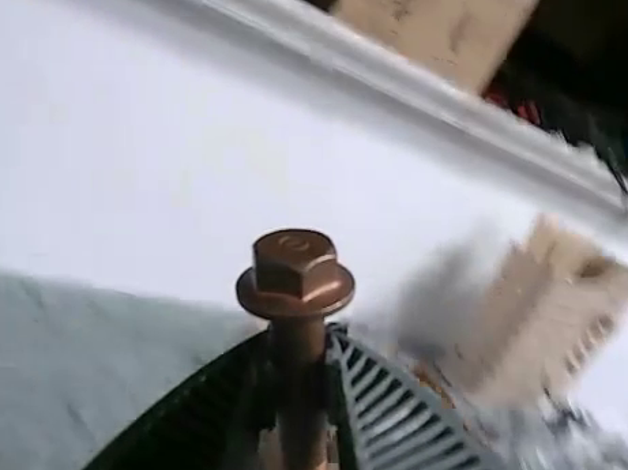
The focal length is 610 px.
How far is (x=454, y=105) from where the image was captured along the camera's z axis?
2.016 ft

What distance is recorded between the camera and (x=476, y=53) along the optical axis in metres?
0.642

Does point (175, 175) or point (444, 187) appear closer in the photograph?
point (175, 175)

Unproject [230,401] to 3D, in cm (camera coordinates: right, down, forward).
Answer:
(-1.4, 2.9, 10.4)

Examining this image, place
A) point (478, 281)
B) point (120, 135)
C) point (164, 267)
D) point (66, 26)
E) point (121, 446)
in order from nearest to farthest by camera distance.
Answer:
point (121, 446) → point (66, 26) → point (120, 135) → point (164, 267) → point (478, 281)

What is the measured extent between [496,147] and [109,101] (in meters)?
0.396

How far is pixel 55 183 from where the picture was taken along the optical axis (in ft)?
1.443

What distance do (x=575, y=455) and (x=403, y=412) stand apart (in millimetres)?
674

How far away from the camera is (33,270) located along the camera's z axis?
1.504 feet

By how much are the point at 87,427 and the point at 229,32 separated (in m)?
0.292

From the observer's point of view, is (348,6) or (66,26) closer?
(66,26)

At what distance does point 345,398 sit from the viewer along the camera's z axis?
0.104 m

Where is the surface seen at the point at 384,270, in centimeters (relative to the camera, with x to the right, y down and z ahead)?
(7.4, 3.7, 63.9)

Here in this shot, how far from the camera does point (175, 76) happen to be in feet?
1.490

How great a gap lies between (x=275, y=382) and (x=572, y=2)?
4.091 feet

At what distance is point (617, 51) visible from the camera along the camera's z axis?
1231 millimetres

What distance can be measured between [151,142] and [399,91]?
22.4cm

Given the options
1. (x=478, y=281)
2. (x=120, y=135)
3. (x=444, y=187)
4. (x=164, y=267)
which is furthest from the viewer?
(x=478, y=281)

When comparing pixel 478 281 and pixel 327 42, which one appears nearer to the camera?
pixel 327 42

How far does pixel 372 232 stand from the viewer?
0.611 m

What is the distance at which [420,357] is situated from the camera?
28.23 inches

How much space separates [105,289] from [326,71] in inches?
10.00

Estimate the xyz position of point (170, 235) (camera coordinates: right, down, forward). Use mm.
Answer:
(-117, 0, 500)
